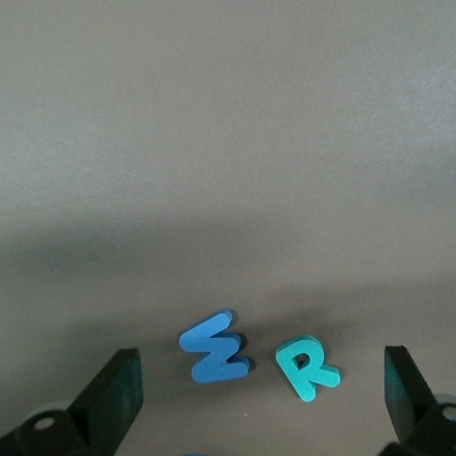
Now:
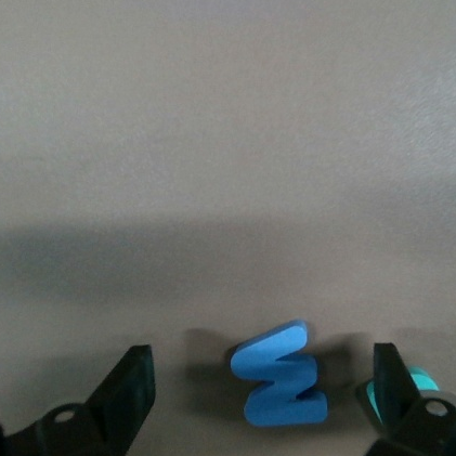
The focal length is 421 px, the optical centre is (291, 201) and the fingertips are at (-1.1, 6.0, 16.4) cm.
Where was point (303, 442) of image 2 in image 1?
[236, 392]
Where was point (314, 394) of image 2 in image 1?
[239, 359]
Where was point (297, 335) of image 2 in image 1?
[223, 319]
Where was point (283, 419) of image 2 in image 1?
[218, 377]
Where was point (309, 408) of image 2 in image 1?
[235, 368]
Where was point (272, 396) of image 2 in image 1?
[209, 362]
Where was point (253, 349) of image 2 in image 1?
[194, 331]
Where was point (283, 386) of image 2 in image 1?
[216, 354]
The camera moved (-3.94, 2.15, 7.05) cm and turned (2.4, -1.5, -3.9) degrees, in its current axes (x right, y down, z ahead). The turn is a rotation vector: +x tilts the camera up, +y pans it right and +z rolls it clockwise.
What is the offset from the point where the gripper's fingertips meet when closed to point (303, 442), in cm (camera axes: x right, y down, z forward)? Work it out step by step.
Match in image 1: (236, 392)
Lens distortion: small
With the camera's turn undone = (236, 392) rotated by (-2.4, 1.5, 3.9) degrees = (233, 409)
Parallax in x = 233 − 303 = -70 px
Pixels from centre = 233 − 291 = -58 px
Depth = (focal length × move right − pixels from centre × move ahead) / parallax = (421 × (-3.94) − (-58) × 7.05) / (-70) = (-1658.74 − (-408.9)) / (-70) = -1249.84 / (-70) = 17.9 cm
Right of the camera ≈ 0.5 cm
Down from the camera ≈ 10.4 cm
From the fingertips = (right, down, depth) − fingertips = (0.5, 10.4, 17.9) − (-1.1, 6.0, 16.4) = (1.6, 4.4, 1.5) cm
Between the fingers? no
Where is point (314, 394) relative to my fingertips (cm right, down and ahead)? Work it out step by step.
Match in image 1: (239, 359)
Lens distortion: small
With the camera's turn undone = (239, 359) rotated by (-2.4, 1.5, 3.9) degrees = (238, 375)
Parallax in x = 238 − 314 = -76 px
Pixels from centre = 238 − 291 = -53 px
Depth = (focal length × move right − pixels from centre × move ahead) / parallax = (421 × (-3.94) − (-53) × 7.05) / (-76) = (-1658.74 − (-373.65)) / (-76) = -1285.09 / (-76) = 16.9 cm
Right of the camera = (x − centre x) × depth / focal length = (314 − 291) × 16.9 / 421 = 0.9 cm
Down from the camera = (y − centre y) × depth / focal length = (394 − 201) × 16.9 / 421 = 7.7 cm
From the fingertips = (right, down, depth) − fingertips = (0.9, 7.7, 16.9) − (-1.1, 6.0, 16.4) = (2.0, 1.7, 0.5) cm
Between the fingers? no
